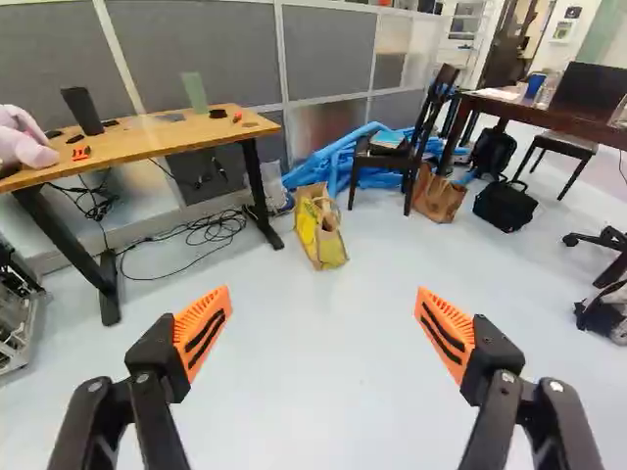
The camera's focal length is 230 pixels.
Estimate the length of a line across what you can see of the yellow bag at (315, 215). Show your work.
Actual size ≈ 52.7 cm
Endpoints: (310, 185), (326, 269)
Size in the image = √((326 - 310)² + (269 - 185)²) = 86 px
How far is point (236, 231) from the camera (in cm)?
163.3
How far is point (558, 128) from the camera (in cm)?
110.3
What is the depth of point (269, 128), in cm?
103.0
